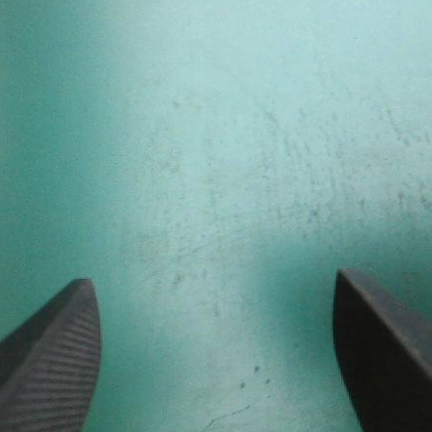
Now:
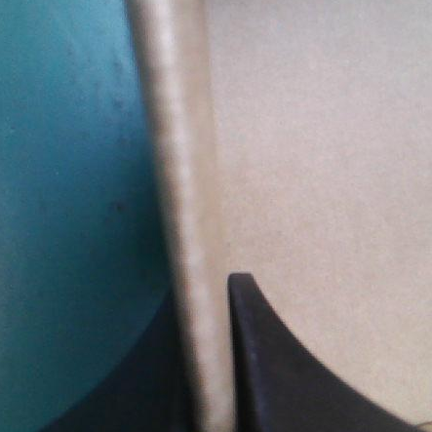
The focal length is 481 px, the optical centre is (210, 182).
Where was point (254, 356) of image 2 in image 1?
on the gripper
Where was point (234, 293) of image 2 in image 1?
on the gripper
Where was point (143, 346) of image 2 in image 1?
on the gripper
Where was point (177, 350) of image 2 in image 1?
on the gripper
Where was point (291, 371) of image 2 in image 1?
on the gripper
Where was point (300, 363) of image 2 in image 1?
on the gripper
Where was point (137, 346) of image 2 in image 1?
on the gripper
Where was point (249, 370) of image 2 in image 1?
on the gripper
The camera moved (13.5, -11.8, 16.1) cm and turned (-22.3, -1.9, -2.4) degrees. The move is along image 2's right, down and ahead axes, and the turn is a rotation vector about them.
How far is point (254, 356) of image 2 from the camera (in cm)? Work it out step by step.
In image 1: it moves with the camera, so can't triangulate
Estimated depth ≈ 8.0 cm
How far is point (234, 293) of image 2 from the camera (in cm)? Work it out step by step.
In image 1: it moves with the camera, so can't triangulate
Estimated depth ≈ 10.3 cm
